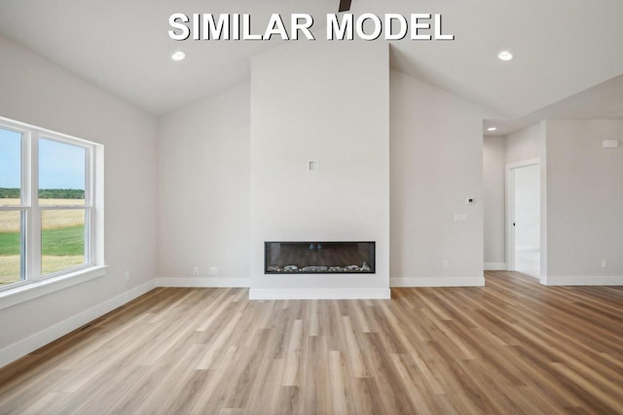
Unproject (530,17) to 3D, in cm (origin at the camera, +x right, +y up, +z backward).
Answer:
(222, 194, -322)

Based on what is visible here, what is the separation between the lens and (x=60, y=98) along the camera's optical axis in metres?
3.17

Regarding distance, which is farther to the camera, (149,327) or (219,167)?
(219,167)

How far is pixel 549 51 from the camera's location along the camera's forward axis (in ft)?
11.6

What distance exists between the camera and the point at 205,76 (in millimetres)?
4539

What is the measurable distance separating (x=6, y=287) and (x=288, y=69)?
3.97m

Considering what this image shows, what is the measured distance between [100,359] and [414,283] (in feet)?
14.0

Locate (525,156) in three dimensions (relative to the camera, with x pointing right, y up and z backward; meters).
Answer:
(3.92, 0.93, -5.81)

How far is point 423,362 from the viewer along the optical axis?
8.65 ft

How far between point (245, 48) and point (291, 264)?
306cm

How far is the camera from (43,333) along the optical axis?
2932 millimetres

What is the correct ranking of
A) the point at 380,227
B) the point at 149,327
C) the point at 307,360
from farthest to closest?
the point at 380,227 → the point at 149,327 → the point at 307,360

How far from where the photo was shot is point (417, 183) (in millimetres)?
5227

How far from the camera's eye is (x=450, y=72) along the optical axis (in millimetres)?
4656

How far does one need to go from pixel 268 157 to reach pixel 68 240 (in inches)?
100

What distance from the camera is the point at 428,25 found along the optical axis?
3.80 meters

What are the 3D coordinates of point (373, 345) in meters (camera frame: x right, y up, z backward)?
(0.58, -1.29, -2.95)

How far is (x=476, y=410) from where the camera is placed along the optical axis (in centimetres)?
200

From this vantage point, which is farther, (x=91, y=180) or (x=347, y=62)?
(x=347, y=62)

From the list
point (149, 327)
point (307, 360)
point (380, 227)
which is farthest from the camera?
point (380, 227)

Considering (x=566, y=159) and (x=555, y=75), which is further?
(x=566, y=159)

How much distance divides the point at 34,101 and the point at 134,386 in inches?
103

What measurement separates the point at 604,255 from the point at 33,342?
7703 millimetres
